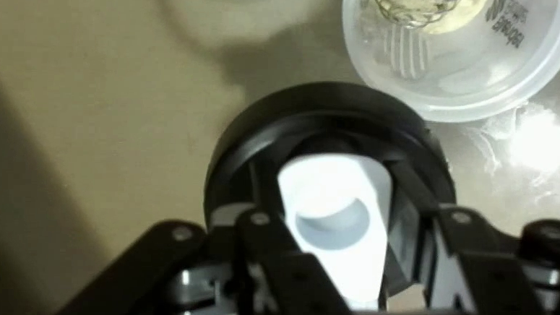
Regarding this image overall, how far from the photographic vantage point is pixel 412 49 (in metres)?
0.301

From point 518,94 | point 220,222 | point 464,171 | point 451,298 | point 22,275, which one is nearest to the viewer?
point 451,298

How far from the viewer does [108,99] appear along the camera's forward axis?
0.412 metres

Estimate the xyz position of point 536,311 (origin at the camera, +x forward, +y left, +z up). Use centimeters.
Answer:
(9.3, -4.3, -2.6)

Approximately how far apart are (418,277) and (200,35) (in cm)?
27.4

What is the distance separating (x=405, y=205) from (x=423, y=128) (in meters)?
0.041

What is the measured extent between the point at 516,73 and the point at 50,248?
43.4 centimetres

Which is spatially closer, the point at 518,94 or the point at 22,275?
the point at 518,94

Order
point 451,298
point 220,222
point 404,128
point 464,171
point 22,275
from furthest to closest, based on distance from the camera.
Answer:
1. point 22,275
2. point 464,171
3. point 404,128
4. point 220,222
5. point 451,298

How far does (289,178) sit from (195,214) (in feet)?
0.987

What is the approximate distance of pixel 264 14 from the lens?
1.183 ft

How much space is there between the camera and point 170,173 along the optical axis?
435 mm

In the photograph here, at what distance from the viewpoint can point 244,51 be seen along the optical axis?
1.231ft

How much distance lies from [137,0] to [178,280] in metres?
0.304

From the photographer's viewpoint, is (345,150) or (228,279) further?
(345,150)

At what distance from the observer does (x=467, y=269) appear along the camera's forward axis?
105mm

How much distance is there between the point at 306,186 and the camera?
163 mm

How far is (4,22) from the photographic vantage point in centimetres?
39.4

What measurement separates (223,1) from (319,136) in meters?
0.219

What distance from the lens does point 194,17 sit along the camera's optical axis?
0.369 meters

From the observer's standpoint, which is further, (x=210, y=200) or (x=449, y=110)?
(x=449, y=110)

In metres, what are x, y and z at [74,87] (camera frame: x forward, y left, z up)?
(0.412, 0.165, 0.057)

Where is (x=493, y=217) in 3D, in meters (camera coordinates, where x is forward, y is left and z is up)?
(0.405, -0.156, -0.044)
